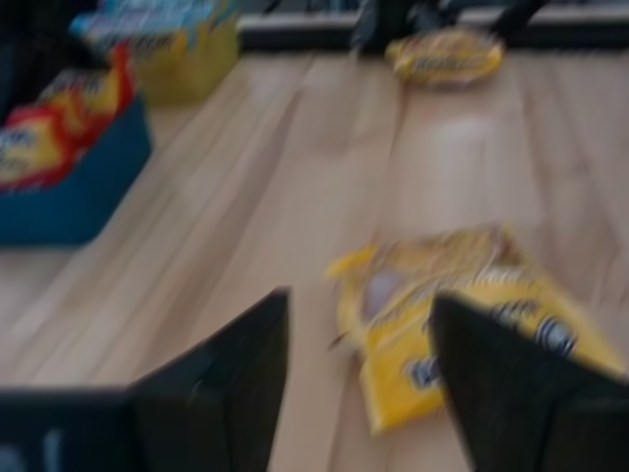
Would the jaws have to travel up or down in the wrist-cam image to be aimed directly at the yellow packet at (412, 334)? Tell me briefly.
Down.
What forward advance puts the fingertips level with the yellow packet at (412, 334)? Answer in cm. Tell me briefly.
Roughly 10.4 centimetres.
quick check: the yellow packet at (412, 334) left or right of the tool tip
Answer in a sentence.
I'd say right.
